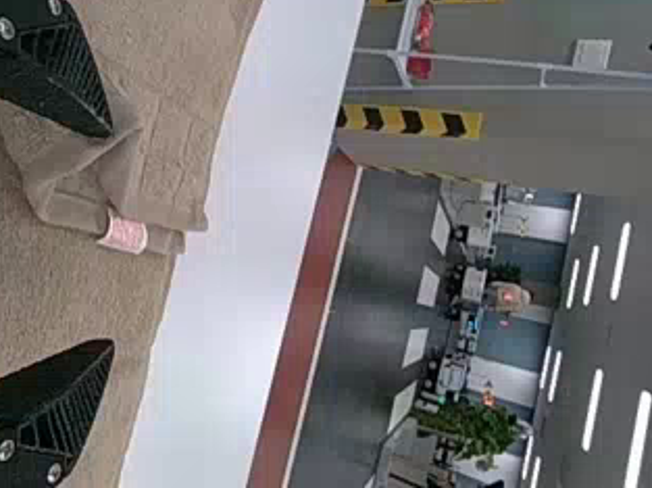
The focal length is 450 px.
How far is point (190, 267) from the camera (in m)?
0.331
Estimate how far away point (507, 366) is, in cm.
1216.7
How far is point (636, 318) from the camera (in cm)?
588.3
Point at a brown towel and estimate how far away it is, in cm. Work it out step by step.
Position in the image: (63, 169)
Opposite edges: (36, 213), (138, 141)
Span in the image = √((138 − 36)² + (213 − 141)²) = 125 px
True span ≈ 5.7 cm
Distance = focal length × true span / span in the image = 450 × 5.7 / 125 = 20.5 cm
